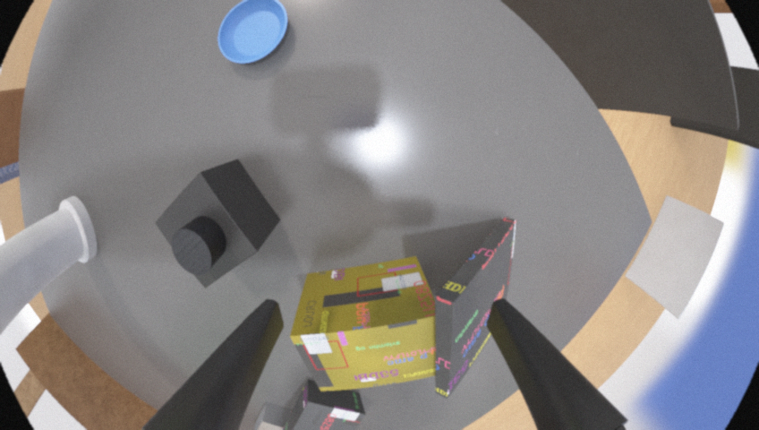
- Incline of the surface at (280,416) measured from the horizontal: 90 deg
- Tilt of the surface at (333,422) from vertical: 71 deg
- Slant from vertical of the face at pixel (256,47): 90 deg
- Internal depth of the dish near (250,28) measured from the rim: 1.1 cm
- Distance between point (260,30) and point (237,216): 13.6 cm
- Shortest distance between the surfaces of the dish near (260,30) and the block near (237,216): 7.1 cm
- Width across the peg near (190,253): 3.0 cm
